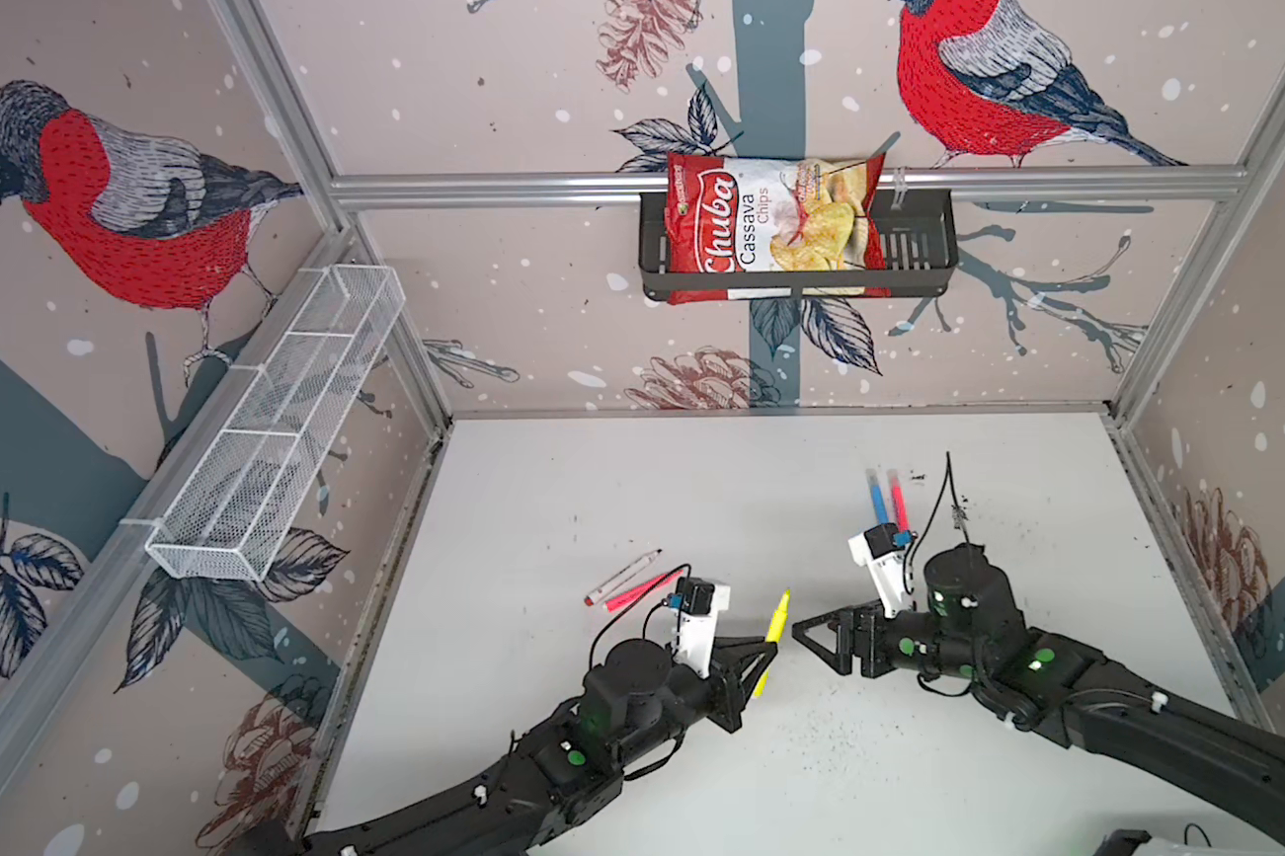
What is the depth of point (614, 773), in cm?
62.0
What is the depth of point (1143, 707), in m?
0.533
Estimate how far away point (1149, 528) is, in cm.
108.8
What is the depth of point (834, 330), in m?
1.175
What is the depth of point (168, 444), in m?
0.711
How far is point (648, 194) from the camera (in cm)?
92.7
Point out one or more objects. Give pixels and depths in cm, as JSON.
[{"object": "red cassava chips bag", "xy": [729, 211], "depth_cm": 89.0}, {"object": "black wire basket", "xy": [920, 230], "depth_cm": 96.1}]
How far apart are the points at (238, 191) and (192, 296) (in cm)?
15.4
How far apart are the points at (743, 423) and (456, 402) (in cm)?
50.3
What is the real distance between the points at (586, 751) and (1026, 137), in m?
0.898
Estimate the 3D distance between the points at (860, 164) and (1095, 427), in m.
0.648
